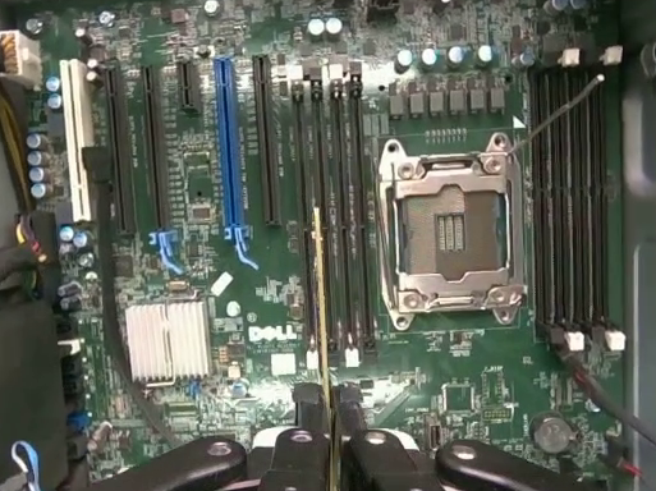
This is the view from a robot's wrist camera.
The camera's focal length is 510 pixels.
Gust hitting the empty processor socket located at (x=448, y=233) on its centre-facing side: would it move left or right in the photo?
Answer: Right
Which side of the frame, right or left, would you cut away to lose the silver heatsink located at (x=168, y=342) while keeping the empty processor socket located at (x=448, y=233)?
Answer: Left
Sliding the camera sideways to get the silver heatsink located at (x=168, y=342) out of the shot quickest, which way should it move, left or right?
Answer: Right
